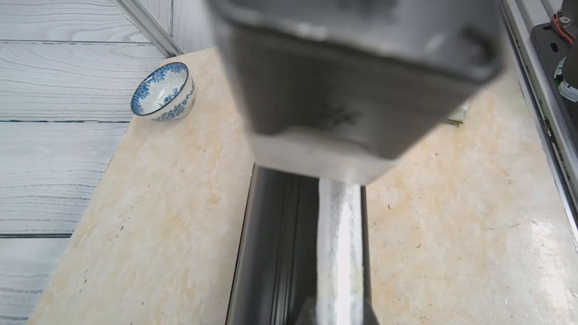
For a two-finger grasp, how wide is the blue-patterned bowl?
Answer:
11.9 cm
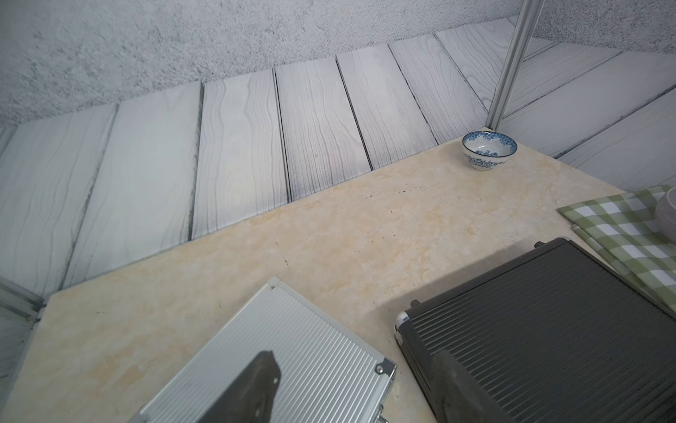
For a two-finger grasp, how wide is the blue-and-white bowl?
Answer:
11.8 cm
